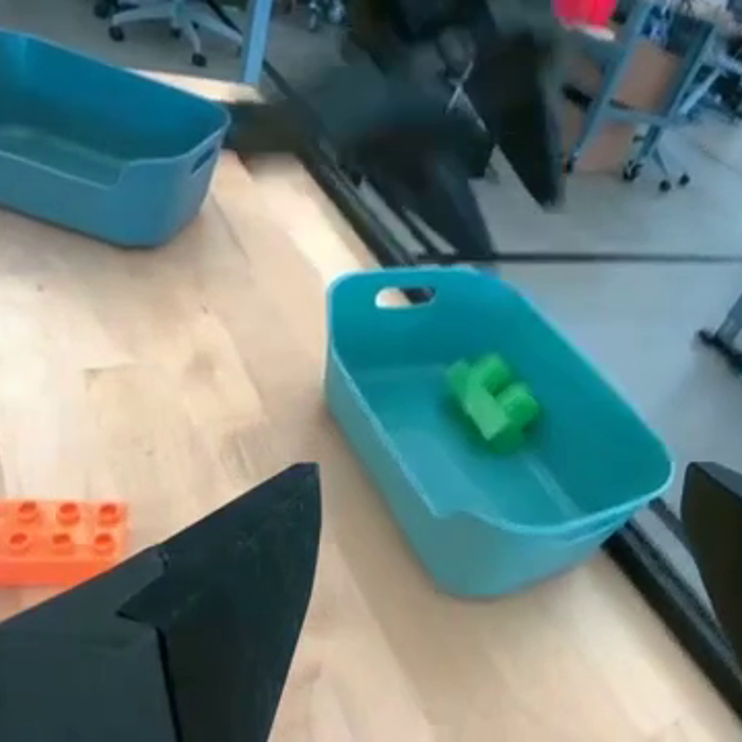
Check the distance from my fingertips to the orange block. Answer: The orange block sits 24.8 cm from the gripper's fingertips.
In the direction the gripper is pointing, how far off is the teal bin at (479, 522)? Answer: The along-axis distance from the fingertips to the teal bin at (479, 522) works out to 15.3 cm.
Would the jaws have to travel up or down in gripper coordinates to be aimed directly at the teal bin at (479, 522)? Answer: To aim directly at the teal bin at (479, 522), the end effector must shift, in its own frame, down.
